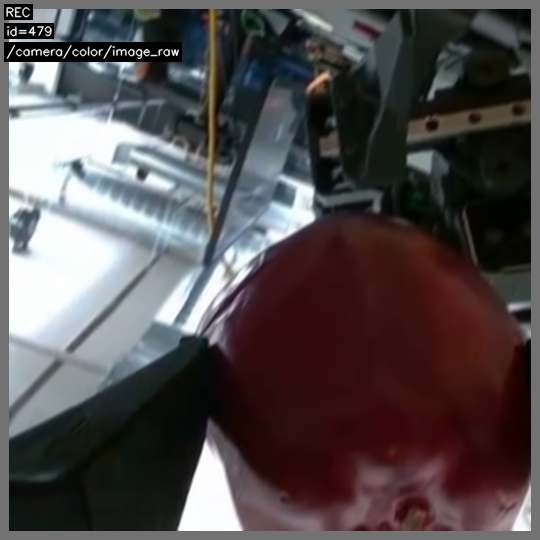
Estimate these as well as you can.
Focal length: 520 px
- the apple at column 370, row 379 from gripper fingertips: 2.0 centimetres
